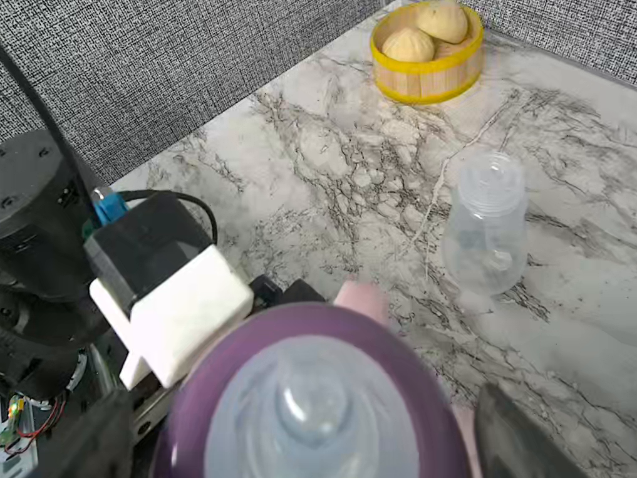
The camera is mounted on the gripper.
the surface at [607, 423]/the purple nipple collar at [193, 396] farther from lens: surface at [607, 423]
